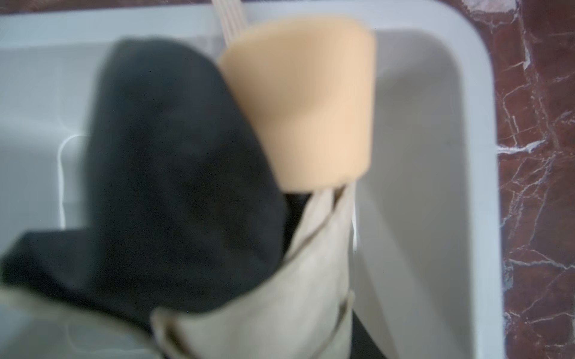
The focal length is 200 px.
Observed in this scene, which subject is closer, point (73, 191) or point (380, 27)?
point (380, 27)

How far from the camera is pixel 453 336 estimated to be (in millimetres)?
83

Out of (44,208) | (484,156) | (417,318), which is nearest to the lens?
(484,156)

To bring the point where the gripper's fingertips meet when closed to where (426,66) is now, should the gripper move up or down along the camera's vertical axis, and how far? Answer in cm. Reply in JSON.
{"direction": "up", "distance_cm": 9.4}

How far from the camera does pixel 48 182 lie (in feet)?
0.54

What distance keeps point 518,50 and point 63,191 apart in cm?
47.3

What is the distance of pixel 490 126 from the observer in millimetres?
74

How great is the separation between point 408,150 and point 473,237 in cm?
4.6

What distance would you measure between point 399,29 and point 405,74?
2.3 centimetres

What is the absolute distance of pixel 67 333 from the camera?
172mm

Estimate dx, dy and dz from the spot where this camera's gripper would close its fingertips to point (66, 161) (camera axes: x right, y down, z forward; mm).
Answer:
(-189, -63, 80)

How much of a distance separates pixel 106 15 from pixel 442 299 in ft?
0.56

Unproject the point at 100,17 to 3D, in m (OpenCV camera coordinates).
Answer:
(-0.067, -0.055, 0.074)

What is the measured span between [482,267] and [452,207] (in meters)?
0.02

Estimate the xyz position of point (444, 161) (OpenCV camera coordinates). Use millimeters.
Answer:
(67, -6, 83)

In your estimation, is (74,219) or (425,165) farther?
(74,219)

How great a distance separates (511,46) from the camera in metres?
0.22

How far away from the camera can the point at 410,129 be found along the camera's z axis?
10.1 cm

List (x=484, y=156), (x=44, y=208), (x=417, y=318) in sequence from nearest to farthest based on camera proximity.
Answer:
(x=484, y=156), (x=417, y=318), (x=44, y=208)

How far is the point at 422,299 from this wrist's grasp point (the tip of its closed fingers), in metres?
0.07

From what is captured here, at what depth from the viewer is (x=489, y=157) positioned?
0.07m

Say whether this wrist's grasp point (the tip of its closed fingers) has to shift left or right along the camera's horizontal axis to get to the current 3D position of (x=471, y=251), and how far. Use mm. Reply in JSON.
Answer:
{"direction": "right", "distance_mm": 69}

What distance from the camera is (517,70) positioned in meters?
0.22

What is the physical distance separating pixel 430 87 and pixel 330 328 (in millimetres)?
95

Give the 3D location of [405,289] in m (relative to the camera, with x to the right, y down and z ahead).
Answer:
(0.070, 0.060, 0.114)

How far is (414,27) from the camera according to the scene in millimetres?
75
